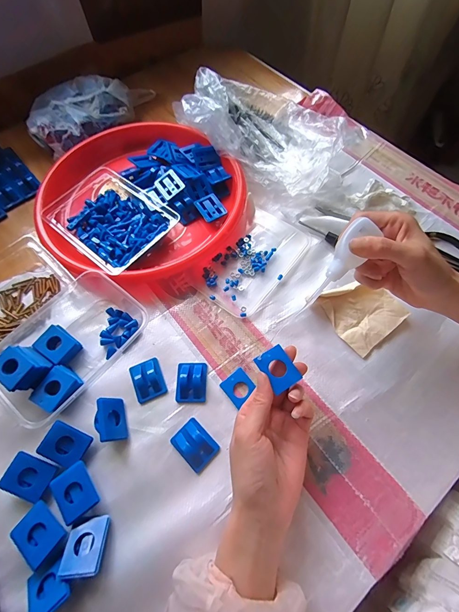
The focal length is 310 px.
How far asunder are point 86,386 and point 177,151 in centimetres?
37.6

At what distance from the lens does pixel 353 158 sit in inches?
19.78

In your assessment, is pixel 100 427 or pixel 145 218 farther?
pixel 145 218

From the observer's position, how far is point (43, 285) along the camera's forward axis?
1.418 feet

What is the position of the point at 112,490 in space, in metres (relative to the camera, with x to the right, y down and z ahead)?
(-0.118, 0.185, 0.325)

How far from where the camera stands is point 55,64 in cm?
58.9

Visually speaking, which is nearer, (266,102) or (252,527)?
(252,527)

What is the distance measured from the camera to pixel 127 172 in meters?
0.506

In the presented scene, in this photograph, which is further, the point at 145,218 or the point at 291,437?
the point at 145,218

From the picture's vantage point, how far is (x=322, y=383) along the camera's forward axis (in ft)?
1.178

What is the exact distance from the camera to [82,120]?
506 mm

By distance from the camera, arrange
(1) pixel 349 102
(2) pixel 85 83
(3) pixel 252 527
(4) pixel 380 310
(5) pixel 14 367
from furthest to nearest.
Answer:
(1) pixel 349 102
(2) pixel 85 83
(4) pixel 380 310
(5) pixel 14 367
(3) pixel 252 527

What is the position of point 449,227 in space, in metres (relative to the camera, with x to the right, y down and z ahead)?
(0.321, -0.115, 0.436)

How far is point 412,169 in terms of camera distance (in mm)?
498

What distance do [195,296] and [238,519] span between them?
0.247 m

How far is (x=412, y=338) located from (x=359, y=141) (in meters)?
0.363

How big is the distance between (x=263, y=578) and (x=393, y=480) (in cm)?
15.5

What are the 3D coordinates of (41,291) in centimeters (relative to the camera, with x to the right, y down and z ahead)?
(-25.5, -2.1, 42.8)

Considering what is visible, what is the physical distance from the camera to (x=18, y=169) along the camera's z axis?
494 millimetres

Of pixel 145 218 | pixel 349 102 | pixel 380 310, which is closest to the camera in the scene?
pixel 380 310

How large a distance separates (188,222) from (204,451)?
309mm

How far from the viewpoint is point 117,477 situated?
330mm

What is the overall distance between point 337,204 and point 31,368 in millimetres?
458
